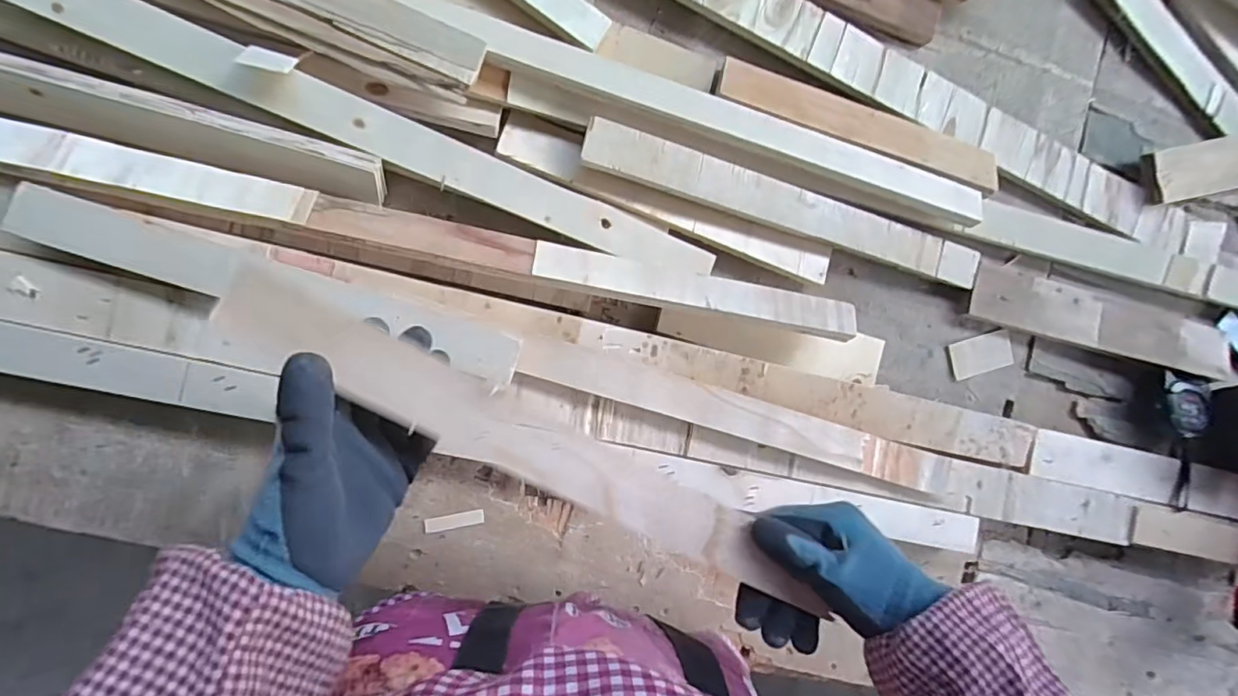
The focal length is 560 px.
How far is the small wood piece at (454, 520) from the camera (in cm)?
51.0
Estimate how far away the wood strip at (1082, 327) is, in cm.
61.2
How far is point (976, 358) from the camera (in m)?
0.590
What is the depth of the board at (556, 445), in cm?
33.1
